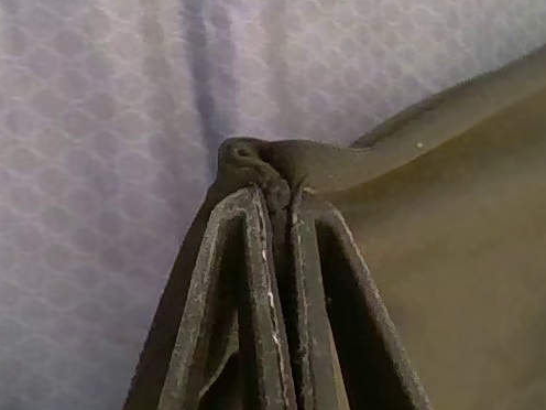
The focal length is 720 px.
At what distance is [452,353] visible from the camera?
0.775ft

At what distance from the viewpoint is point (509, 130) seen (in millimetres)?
241

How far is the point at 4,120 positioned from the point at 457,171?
0.443 feet

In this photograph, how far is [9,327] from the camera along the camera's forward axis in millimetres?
160

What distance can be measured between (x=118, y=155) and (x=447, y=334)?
0.406ft

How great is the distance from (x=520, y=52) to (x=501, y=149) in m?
0.04

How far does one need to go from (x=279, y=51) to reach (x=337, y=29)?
23mm

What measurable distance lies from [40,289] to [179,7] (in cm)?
7.8

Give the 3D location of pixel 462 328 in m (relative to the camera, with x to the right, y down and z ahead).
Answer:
(0.061, 0.041, 0.238)

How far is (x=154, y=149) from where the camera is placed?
178 mm

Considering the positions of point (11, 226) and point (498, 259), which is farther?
point (498, 259)

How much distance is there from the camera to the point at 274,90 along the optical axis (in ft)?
0.65

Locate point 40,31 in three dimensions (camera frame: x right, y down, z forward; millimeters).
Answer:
(-53, -39, 160)

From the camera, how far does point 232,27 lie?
0.620ft

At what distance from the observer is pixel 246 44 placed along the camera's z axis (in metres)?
0.19

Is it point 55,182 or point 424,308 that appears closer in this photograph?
point 55,182

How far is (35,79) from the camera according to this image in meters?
0.16

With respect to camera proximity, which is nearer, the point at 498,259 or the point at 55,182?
the point at 55,182

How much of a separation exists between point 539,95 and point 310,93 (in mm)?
88

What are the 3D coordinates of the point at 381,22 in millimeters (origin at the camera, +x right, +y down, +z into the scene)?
(32, -55, 221)

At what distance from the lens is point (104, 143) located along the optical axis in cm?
17.0
